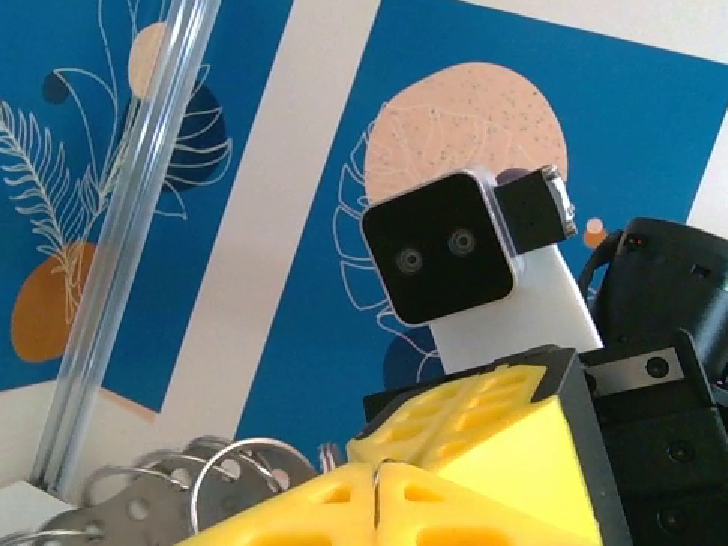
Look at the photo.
Less than 50 in from the camera: is that where the spot at pixel <233, 254> is? True or false? true
For the spot at pixel <379, 224> and the spot at pixel <673, 333>, which is farther from the camera? the spot at pixel <379, 224>
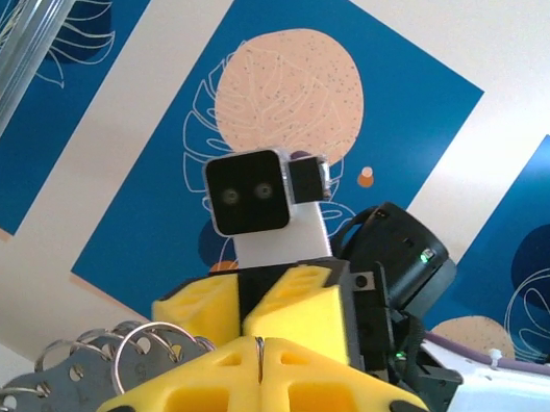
Less than 10 in from the camera: is that where the spot at pixel <53, 142> is? True or false? false
For the spot at pixel <215, 292> and the spot at pixel <276, 247>, which is farther from the camera? the spot at pixel <276, 247>
